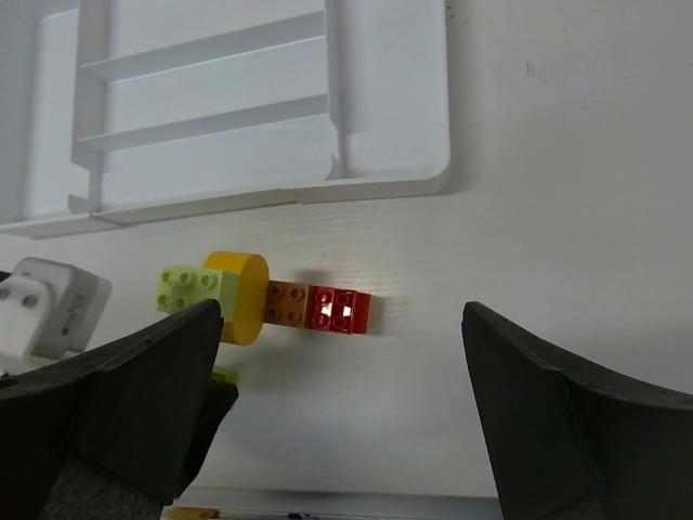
Pixel (201, 242) appears at a camera distance of 401 millimeters.
The distance from the tray near (439, 108) to the table near (563, 217) is 137 millimeters.
Seen from the camera, pixel (125, 148) lies at a depth of 436 millimeters.
